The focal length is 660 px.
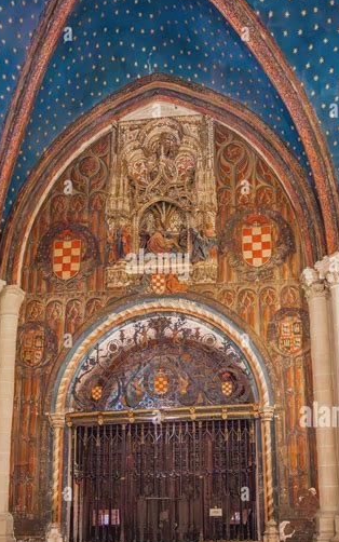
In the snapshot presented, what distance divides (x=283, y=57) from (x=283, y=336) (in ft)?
15.3

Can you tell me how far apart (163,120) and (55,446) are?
654 centimetres

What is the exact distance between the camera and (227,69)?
11790mm

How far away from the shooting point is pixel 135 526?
467 inches

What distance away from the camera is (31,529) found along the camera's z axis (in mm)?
11173

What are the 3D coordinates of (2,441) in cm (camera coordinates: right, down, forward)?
(-281, 287, 1096)

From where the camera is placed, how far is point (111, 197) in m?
12.5

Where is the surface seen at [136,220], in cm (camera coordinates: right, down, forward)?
(-63, -96, 1259)

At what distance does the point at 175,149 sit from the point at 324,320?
14.8 feet

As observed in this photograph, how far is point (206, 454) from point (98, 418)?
2.11 meters

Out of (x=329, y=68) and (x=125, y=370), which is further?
(x=125, y=370)

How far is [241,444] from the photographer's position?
469 inches

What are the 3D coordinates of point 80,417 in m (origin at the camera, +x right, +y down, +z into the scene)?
(-1.63, 2.67, 11.90)

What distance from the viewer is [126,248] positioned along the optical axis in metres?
12.5

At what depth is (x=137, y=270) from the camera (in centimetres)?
1231

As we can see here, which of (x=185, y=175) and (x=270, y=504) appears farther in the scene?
(x=185, y=175)

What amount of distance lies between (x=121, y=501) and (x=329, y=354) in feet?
15.2

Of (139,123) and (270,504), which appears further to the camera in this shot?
(139,123)

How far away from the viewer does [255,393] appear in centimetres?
1151

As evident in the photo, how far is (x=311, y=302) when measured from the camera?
11245mm

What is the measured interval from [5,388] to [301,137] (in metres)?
6.62
